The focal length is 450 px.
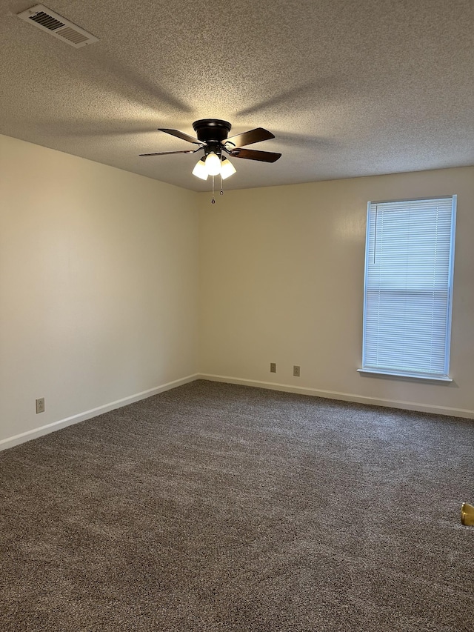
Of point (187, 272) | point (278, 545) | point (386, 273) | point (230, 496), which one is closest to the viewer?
point (278, 545)

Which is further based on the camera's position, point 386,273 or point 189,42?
point 386,273

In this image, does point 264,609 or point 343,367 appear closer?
point 264,609

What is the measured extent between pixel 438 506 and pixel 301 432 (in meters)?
1.39

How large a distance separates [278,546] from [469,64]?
8.34 feet

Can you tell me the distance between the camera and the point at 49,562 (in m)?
2.16

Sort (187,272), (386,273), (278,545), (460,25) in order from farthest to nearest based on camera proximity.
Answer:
(187,272) > (386,273) > (278,545) > (460,25)

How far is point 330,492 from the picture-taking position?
9.45 ft

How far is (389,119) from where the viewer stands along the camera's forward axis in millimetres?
2912

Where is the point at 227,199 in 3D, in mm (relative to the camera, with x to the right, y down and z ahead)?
(-112, -1401, 5445)

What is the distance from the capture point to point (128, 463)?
10.8 ft

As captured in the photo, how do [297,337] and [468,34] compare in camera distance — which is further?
[297,337]

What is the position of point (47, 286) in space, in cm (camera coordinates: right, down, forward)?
(-159, -25, 380)

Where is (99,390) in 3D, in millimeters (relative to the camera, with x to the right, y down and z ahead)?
(-1330, 724, 4375)

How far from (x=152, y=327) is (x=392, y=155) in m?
2.96

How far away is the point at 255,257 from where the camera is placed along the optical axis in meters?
5.32

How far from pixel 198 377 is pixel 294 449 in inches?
96.5

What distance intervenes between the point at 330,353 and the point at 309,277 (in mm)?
873

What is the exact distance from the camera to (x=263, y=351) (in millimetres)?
5379

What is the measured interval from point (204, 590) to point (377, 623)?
0.73 m

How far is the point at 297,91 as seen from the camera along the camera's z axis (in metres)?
2.48

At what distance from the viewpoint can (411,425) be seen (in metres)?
4.13

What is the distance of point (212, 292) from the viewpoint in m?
5.68
